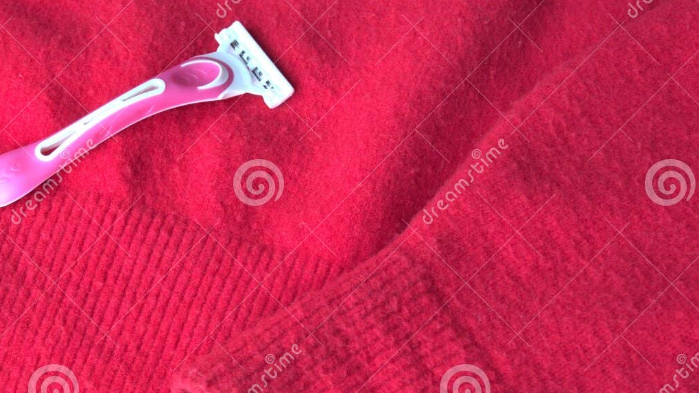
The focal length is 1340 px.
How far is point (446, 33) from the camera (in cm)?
54.9
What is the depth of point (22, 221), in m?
0.548
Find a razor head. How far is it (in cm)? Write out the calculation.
Position in the image: (255, 64)
Edges: (225, 28), (285, 101)
Size in the image = √((285 - 225)² + (101 - 28)²) = 94 px
True size ≈ 3.9 cm
Distance from the camera = focal length · true size / size in the image = 1340 · 3.9 / 94 = 55.6 cm
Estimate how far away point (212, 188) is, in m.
0.546
